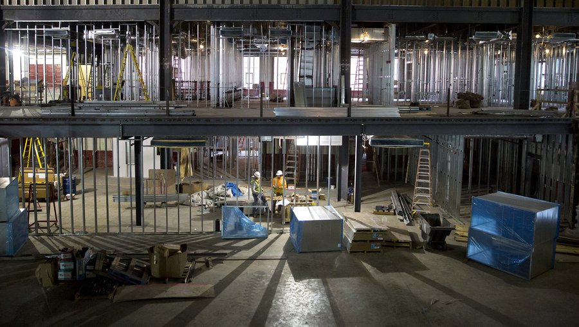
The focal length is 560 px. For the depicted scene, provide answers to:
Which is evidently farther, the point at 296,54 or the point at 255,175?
the point at 296,54

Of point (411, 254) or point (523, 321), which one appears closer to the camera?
point (523, 321)

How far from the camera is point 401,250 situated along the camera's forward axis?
48.7 ft

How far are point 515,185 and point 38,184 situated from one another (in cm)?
1698

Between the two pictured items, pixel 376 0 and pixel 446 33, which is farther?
pixel 446 33

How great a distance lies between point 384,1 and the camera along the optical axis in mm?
21109

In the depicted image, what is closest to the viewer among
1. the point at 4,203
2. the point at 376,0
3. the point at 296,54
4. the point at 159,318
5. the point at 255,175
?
the point at 159,318

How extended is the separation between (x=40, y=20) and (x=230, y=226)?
1157 centimetres

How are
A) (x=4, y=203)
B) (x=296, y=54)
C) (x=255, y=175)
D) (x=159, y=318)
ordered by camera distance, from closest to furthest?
(x=159, y=318) < (x=4, y=203) < (x=255, y=175) < (x=296, y=54)

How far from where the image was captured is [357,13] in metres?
20.5

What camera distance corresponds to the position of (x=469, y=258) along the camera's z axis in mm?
14148

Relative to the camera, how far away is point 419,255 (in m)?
14.5

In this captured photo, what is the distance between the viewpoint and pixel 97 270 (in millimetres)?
12102

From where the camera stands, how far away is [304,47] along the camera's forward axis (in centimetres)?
2197

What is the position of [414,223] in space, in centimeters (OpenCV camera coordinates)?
(393, 187, 1769)

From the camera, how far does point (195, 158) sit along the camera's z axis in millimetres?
27266

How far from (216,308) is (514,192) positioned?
13.3 metres

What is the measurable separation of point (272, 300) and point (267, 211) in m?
6.82

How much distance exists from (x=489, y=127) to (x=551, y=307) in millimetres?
6061

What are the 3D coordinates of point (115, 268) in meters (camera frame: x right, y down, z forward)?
(-3.72, 2.23, 12.04)

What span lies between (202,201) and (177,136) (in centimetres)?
321

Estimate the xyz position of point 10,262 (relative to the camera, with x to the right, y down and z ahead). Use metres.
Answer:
(-6.71, 2.39, 13.56)

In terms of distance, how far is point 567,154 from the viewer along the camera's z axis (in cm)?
1758
